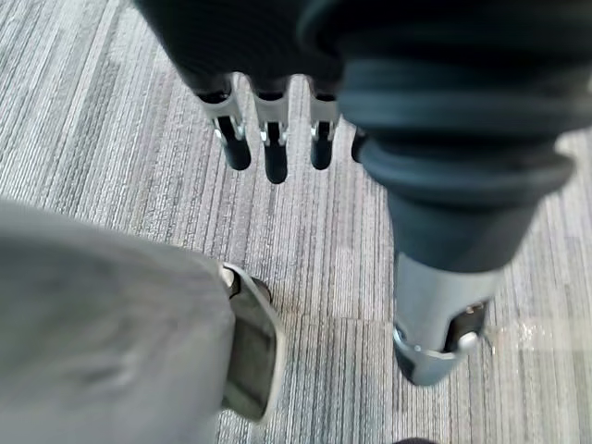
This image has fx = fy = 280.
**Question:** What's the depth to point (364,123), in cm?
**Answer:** 5 centimeters or so.

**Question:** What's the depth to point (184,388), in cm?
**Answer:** 11 centimeters or so.

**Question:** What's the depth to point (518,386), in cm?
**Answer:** 43 centimeters or so.

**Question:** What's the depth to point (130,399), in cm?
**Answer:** 11 centimeters or so.

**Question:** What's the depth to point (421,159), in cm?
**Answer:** 5 centimeters or so.

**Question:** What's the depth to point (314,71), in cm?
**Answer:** 7 centimeters or so.

